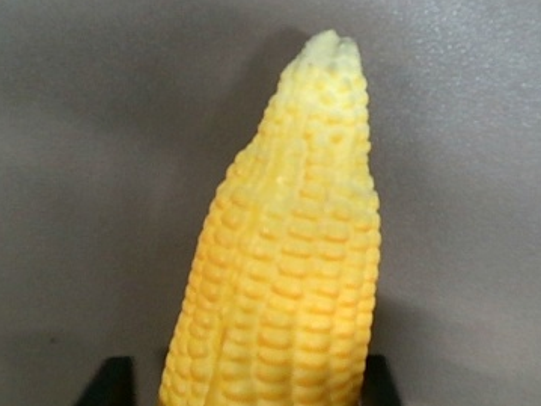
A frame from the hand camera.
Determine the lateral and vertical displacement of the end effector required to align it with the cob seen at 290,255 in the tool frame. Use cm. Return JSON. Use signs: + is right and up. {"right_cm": 1.1, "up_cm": 4.8}
